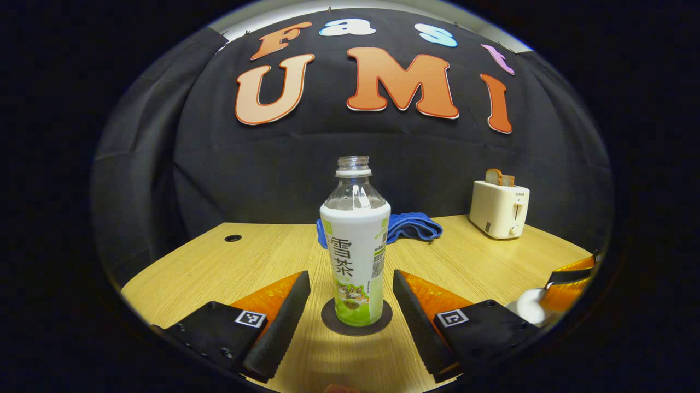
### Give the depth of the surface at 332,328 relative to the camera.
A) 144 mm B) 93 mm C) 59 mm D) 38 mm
A

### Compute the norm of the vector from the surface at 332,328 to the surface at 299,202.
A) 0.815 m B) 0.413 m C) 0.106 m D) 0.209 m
B

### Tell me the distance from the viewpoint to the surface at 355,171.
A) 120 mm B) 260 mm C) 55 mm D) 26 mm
A

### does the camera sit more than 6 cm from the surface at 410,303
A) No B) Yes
B

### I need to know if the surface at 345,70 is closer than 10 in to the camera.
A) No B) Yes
A

